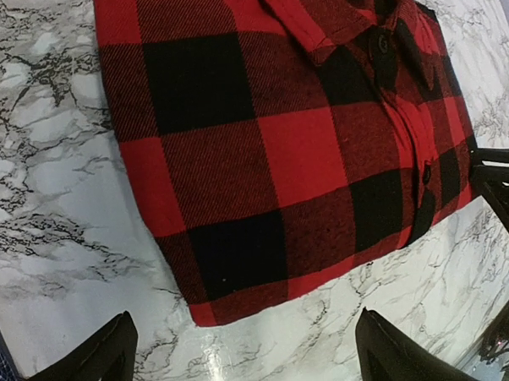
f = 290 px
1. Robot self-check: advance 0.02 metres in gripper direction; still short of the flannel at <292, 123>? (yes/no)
yes
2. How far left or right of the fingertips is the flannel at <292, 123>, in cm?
right: 1.9 centimetres
